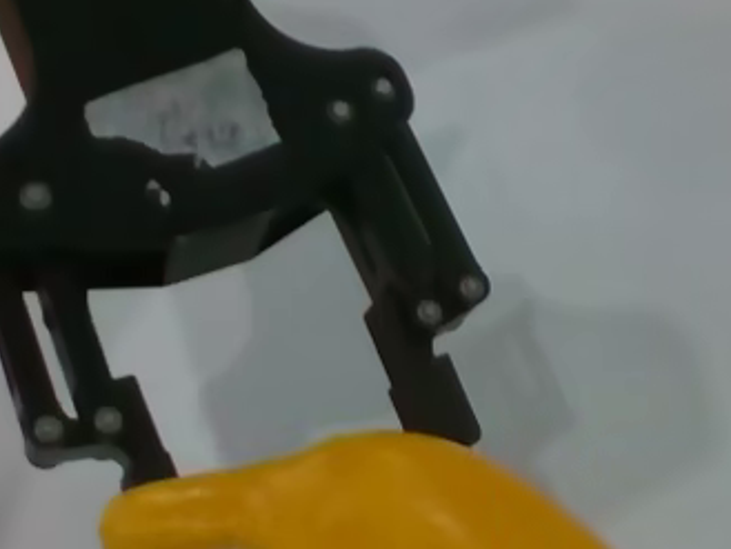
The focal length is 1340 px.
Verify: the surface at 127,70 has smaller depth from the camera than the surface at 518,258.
Yes.

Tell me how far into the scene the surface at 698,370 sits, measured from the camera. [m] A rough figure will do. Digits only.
0.35

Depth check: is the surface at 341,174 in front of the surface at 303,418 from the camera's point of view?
Yes.

